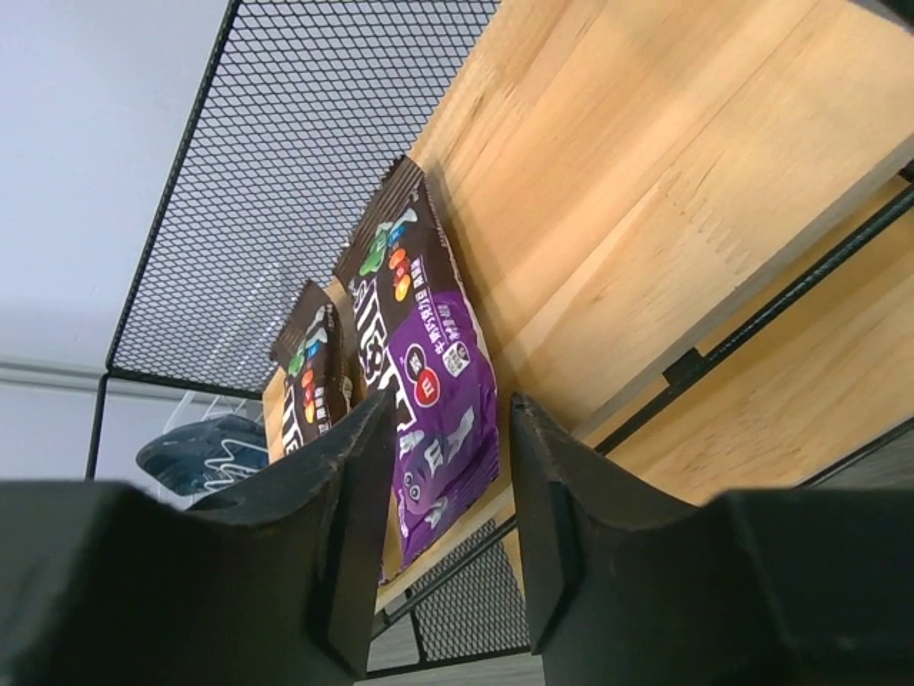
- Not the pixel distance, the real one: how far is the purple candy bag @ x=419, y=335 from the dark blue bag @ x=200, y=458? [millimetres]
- 566 millimeters
